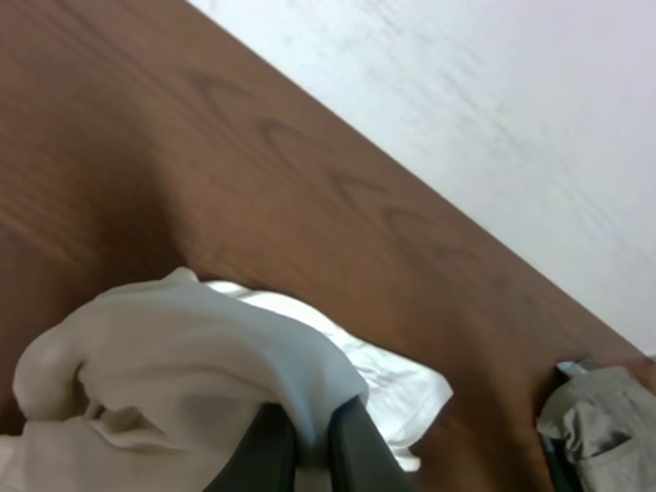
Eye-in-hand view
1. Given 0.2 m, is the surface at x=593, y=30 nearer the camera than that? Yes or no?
No
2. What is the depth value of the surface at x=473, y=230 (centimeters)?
About 73.8 cm
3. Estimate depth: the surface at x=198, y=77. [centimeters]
About 48.3 cm
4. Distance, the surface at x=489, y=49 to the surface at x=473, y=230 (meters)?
About 0.310 m
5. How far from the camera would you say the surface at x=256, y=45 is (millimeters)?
About 546 mm
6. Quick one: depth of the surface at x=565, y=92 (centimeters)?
About 53.2 cm
